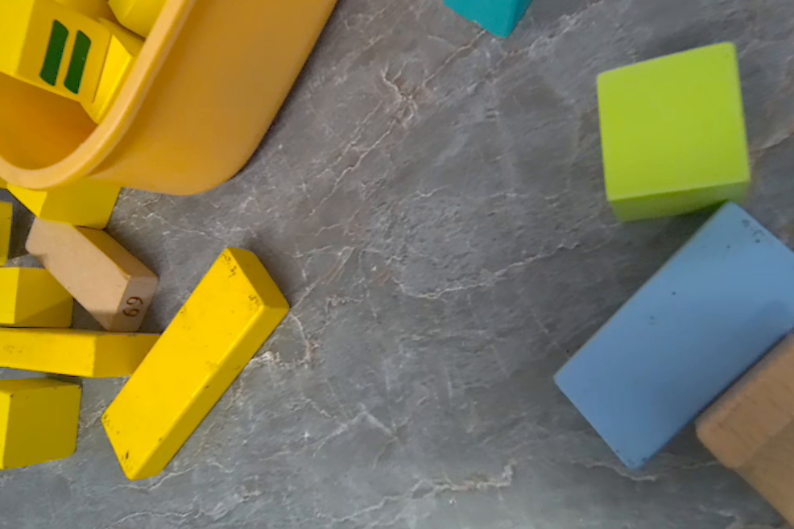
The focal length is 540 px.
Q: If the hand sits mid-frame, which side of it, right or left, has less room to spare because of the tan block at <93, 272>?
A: Left
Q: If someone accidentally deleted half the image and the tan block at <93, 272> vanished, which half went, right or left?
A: Left
